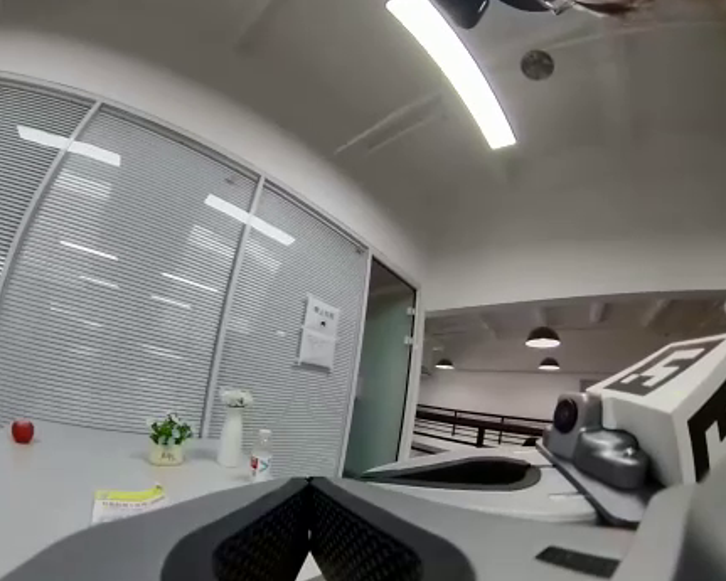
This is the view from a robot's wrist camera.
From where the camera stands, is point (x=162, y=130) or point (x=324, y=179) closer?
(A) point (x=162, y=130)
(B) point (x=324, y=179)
(A)

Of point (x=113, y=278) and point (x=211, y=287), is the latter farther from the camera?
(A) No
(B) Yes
(B)

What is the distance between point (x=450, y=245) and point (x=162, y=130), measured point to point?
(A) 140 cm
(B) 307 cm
(B)

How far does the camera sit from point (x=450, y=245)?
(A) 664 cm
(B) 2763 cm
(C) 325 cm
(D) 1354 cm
(C)

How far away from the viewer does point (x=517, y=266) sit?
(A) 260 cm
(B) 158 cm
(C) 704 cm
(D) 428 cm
(A)

